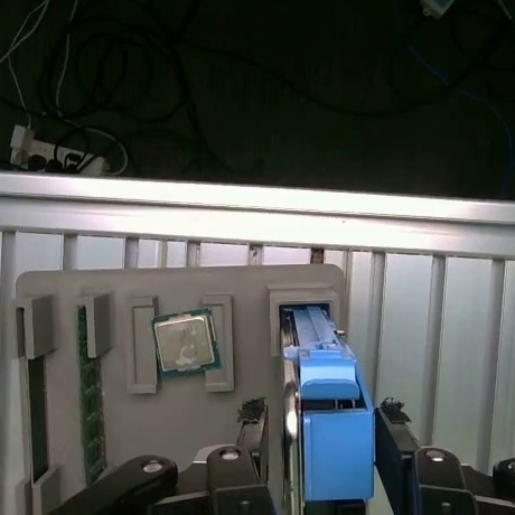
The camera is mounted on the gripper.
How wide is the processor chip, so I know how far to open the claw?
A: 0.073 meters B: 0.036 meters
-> B
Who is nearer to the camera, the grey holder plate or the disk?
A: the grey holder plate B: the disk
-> B
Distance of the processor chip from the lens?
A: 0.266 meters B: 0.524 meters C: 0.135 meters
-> A
